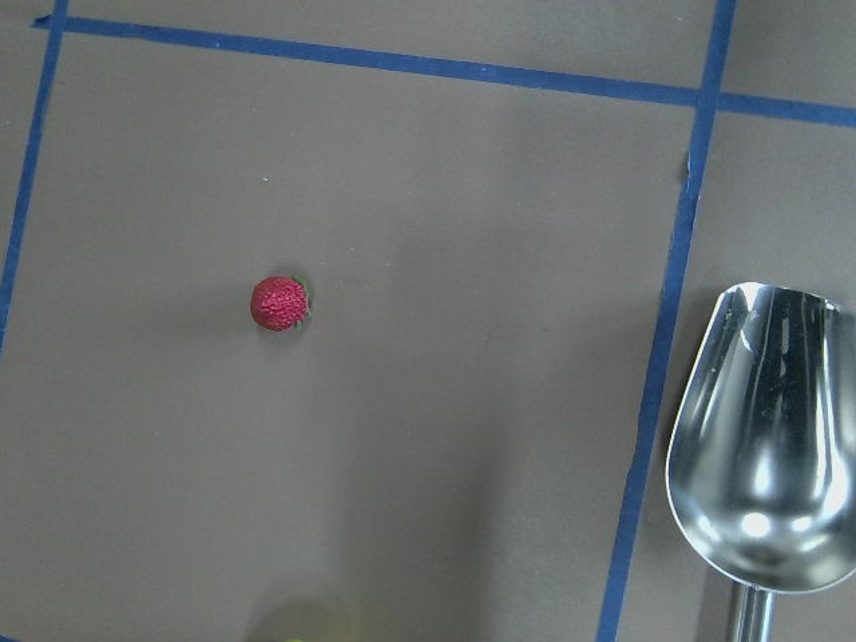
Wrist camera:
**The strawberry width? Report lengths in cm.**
Approximately 3.2 centimetres

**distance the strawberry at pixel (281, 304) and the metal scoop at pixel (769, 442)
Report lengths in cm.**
Approximately 26.0 centimetres

